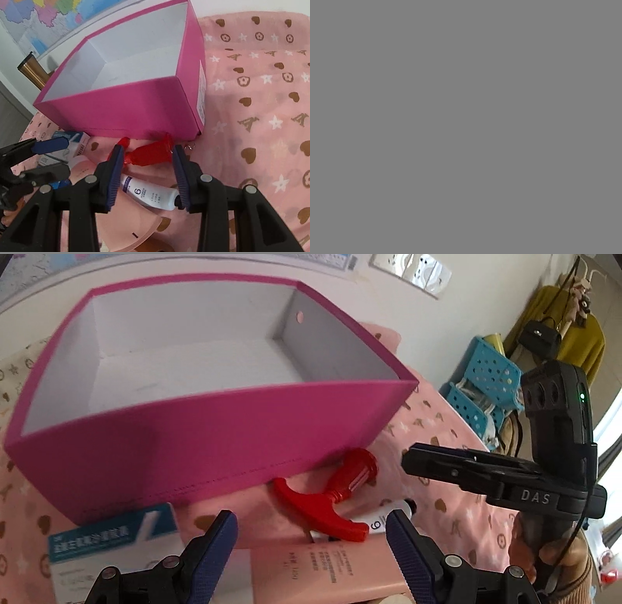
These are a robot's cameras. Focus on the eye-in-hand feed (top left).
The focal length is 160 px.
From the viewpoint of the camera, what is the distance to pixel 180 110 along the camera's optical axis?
13.8 centimetres

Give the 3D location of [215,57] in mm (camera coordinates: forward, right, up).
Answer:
(258, 116, 126)

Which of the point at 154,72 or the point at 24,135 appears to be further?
the point at 24,135

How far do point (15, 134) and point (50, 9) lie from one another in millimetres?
1303

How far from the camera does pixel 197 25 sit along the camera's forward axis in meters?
0.23

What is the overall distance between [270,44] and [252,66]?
0.344ft

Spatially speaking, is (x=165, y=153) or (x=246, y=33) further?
(x=246, y=33)

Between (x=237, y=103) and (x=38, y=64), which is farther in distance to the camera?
(x=38, y=64)

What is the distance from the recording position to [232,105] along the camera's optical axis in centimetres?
18.9

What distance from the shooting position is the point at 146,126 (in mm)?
179

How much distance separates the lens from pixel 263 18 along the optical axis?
196 millimetres

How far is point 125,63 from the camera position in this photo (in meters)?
0.37

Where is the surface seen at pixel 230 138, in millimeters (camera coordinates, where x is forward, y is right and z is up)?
(167, 88, -16)

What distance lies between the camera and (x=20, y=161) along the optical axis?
151 mm

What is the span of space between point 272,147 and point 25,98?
67.01 inches

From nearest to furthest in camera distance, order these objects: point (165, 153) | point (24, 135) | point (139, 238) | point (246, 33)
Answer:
point (139, 238) < point (165, 153) < point (246, 33) < point (24, 135)

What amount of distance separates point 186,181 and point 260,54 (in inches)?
10.79

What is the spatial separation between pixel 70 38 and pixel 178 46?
1.225ft

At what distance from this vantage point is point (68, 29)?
0.37 meters

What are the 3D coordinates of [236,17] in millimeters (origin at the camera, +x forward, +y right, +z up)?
(224, 168, 210)

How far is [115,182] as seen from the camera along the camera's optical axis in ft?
0.28

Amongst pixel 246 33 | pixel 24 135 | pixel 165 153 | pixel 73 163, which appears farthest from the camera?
pixel 24 135

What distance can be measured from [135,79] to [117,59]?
0.14 m
